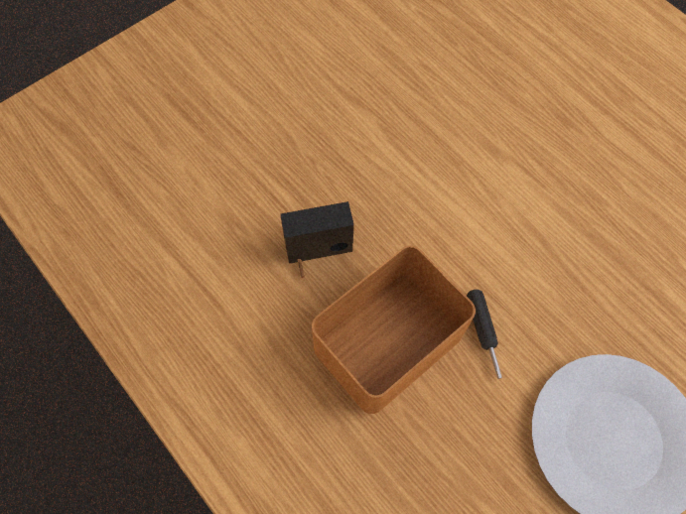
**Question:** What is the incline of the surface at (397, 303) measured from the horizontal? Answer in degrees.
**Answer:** 0

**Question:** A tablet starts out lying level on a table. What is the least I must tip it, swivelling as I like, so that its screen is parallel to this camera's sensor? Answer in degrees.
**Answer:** 24

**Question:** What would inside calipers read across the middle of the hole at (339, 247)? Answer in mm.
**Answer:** 23

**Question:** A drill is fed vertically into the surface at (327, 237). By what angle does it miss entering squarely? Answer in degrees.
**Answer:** 90

